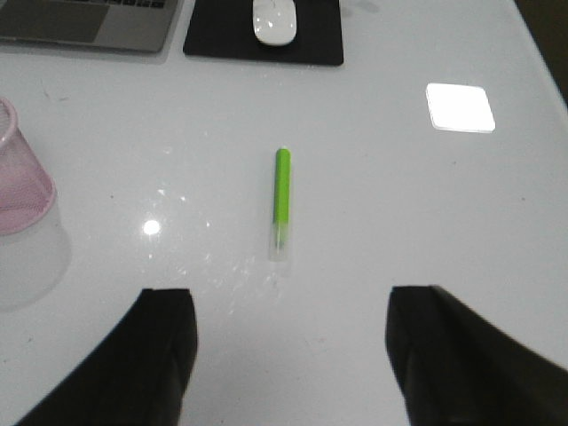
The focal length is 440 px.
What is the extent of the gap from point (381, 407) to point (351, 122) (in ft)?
0.996

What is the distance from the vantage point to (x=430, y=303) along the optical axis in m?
0.102

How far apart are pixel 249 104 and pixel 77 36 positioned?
0.782 feet

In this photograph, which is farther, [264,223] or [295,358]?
[264,223]

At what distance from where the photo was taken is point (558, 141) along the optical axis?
51.5cm

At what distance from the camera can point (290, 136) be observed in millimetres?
492

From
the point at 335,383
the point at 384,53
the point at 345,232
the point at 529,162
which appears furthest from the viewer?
the point at 384,53

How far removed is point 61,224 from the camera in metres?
0.409

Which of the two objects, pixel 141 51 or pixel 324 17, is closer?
pixel 141 51

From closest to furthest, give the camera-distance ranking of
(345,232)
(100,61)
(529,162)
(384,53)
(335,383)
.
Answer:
(335,383) → (345,232) → (529,162) → (100,61) → (384,53)

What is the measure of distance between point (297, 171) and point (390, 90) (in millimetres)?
178

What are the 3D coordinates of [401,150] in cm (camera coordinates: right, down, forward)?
(13.5, -5.9, 49.0)

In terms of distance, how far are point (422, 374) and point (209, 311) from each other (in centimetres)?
30.3

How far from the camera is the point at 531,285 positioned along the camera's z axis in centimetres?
40.5

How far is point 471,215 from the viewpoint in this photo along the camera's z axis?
446 mm

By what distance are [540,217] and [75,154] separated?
481 mm

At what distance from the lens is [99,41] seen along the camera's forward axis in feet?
1.802

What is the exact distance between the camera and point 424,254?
416 millimetres

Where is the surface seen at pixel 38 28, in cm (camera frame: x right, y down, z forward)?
(-30.6, -21.9, 55.6)

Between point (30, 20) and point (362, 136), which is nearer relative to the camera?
point (362, 136)

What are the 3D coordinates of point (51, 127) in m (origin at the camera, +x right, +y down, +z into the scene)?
(-0.248, -0.081, 0.475)

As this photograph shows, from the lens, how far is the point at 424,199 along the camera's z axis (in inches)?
17.86

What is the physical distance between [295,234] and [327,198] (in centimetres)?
5.5
